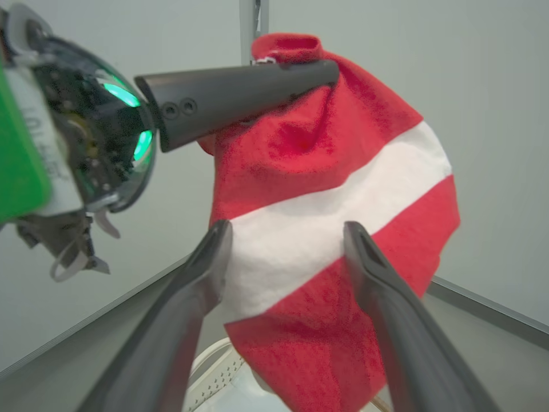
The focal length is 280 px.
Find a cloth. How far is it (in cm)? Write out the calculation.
Position in the image: (337, 161)
Opposite edges: (246, 361), (377, 79)
Size in the image = sqrt((377 - 246)^2 + (361 - 79)^2) = 311 px
Physical size: about 14.0 cm
Distance = focal length * physical size / size in the image = 280 * 14.0 / 311 = 12.6 cm
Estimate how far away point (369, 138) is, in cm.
13.9
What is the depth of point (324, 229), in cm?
12.0
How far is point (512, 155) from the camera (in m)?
0.47
